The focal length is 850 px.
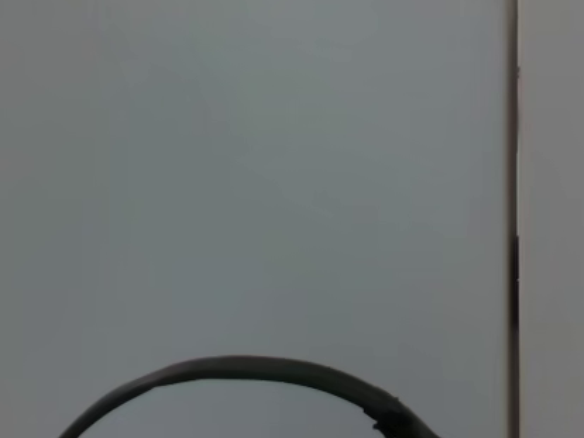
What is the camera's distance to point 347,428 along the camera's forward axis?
0.427 meters

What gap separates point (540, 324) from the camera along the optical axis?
387 mm

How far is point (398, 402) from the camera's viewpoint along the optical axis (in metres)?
0.415

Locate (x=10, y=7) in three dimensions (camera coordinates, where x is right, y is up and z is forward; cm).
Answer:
(-16.7, 12.6, 50.1)

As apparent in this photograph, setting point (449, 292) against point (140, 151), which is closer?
point (449, 292)

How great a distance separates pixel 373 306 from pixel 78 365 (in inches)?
7.15

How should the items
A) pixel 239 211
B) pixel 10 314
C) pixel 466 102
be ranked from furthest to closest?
pixel 10 314, pixel 239 211, pixel 466 102

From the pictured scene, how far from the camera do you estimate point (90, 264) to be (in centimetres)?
48.6

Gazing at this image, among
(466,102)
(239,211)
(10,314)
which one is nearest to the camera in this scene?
(466,102)

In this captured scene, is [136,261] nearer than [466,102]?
No

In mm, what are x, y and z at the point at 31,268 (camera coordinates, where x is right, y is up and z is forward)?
(-153, -29, 501)

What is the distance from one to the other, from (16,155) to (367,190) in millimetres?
219

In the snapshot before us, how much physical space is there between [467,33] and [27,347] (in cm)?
30.6

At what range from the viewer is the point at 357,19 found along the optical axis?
41.8cm

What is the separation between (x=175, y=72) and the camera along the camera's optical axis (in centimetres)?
45.9

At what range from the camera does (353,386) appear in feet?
1.392

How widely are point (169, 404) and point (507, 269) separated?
0.643 ft

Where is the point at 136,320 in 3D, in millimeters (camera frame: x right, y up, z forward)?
(-86, -56, 475)

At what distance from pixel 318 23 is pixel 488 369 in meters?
0.186

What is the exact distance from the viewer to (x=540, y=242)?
1.265 feet

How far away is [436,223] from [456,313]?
0.043 m

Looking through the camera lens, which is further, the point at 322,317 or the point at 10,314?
the point at 10,314

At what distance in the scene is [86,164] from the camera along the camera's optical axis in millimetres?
484
